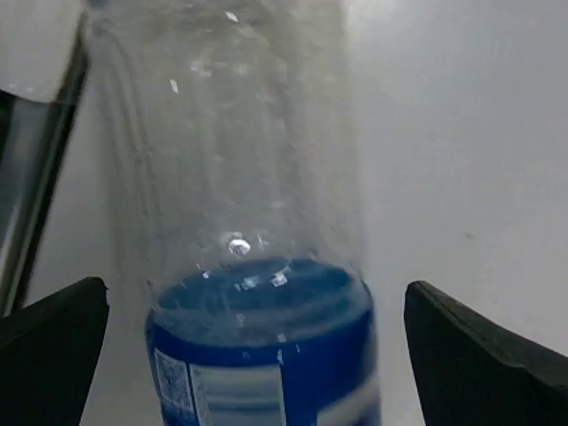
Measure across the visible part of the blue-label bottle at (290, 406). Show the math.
Physical size ≈ 5.5 cm
Edges: (162, 413), (379, 402)
Size in pixels = sqrt((379 - 162)^2 + (413 - 402)^2) = 217 px
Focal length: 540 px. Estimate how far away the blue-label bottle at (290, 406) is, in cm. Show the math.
Depth = focal length * physical size / size in pixels = 540 * 5.5 / 217 = 13.7 cm
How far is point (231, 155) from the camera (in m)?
0.175
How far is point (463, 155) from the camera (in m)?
0.179
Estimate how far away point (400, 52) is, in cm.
16.9
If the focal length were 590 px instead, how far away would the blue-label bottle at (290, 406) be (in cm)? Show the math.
Depth = focal length * physical size / size in pixels = 590 * 5.5 / 217 = 15.0 cm
